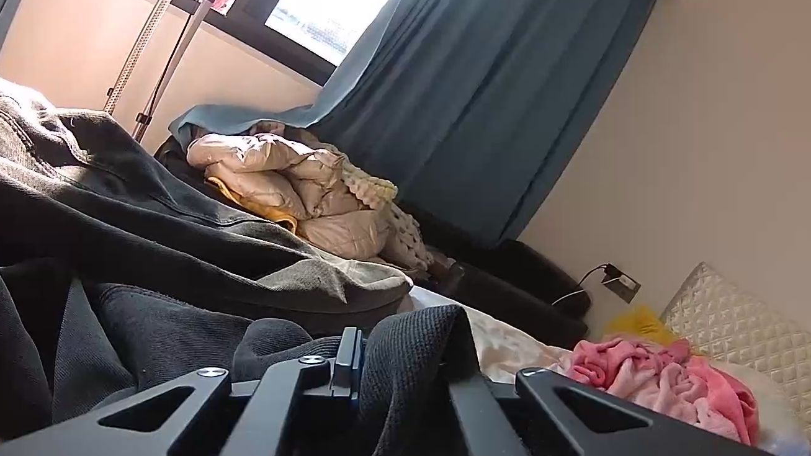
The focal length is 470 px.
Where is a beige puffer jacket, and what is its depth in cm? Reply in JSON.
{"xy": [282, 180], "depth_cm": 125.5}
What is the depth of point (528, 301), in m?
1.392
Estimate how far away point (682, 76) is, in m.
1.677
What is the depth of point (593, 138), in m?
2.043
